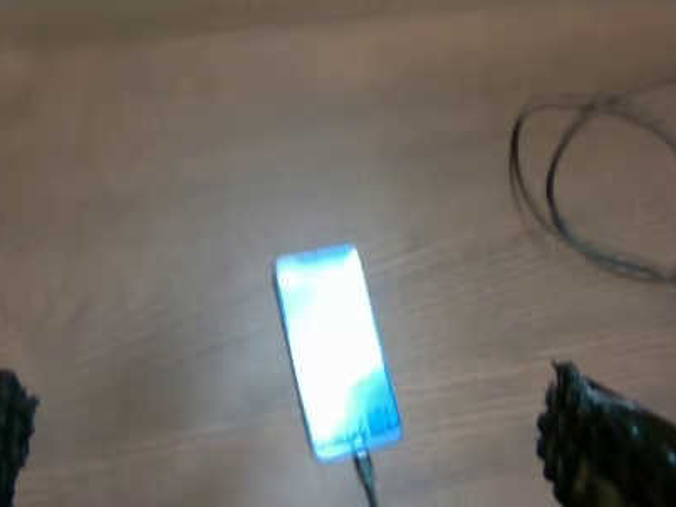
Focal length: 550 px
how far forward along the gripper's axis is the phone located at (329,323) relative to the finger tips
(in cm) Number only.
30.0
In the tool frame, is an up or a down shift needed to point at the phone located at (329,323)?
down
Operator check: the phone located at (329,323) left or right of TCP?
right
